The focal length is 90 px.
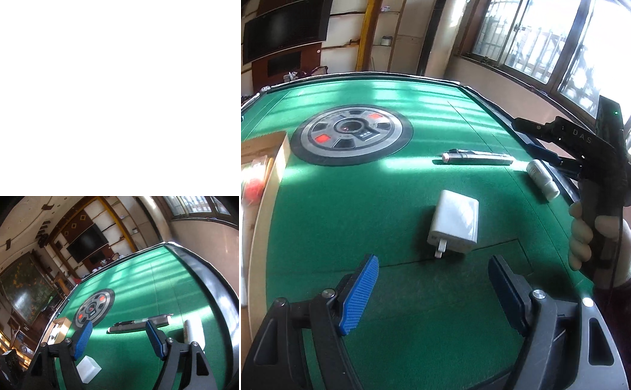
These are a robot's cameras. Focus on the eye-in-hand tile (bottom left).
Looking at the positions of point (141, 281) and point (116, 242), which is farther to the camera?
point (116, 242)

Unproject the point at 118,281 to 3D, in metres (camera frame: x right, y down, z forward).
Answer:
(-0.006, -0.050, 0.423)

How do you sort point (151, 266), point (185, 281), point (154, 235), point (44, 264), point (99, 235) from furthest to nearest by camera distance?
1. point (44, 264)
2. point (99, 235)
3. point (154, 235)
4. point (151, 266)
5. point (185, 281)

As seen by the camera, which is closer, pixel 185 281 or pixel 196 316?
pixel 196 316

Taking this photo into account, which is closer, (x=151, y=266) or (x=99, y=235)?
(x=151, y=266)

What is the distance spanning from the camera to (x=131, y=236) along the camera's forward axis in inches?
76.79

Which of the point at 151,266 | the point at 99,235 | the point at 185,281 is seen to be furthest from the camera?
the point at 99,235

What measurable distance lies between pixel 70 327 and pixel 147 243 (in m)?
2.262

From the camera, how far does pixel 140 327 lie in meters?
0.180

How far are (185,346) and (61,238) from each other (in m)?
3.439

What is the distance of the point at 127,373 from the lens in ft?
0.396

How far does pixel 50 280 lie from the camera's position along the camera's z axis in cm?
289.9

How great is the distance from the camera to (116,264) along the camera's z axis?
0.660 m

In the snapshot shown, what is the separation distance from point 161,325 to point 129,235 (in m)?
2.326

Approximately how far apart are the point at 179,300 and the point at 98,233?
8.056ft

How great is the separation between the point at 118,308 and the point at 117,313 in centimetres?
2.2

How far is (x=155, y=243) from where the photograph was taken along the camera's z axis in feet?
6.081

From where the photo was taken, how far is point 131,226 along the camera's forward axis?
69.71 inches

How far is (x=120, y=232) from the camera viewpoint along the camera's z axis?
6.527 ft

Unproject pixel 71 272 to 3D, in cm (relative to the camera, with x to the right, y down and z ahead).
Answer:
(-169.1, -73.9, 290.3)

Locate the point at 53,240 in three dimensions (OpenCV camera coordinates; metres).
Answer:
(-2.278, -1.849, 2.218)

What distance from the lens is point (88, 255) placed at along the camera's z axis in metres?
2.442
